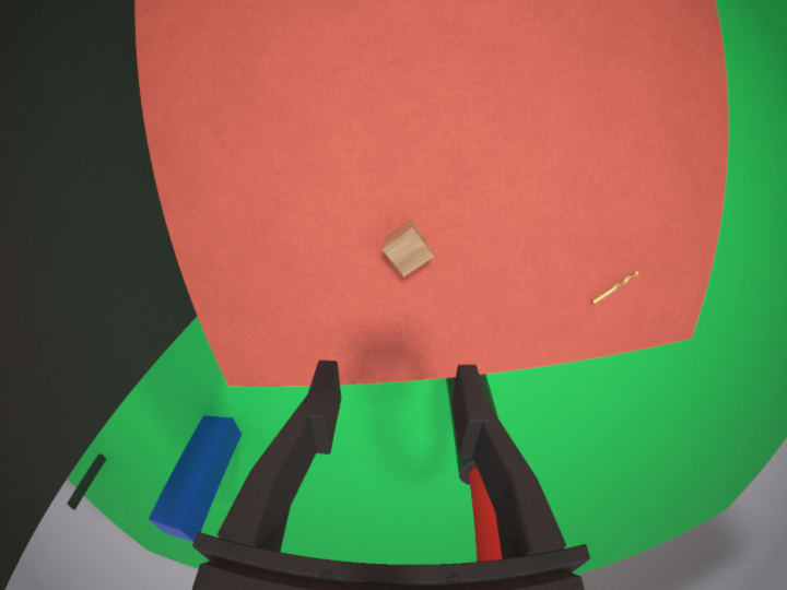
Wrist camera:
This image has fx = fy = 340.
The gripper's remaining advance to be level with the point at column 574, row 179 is 0.21 meters.
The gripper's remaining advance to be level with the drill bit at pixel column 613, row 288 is 0.21 meters.
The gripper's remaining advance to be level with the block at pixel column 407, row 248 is 0.18 meters.
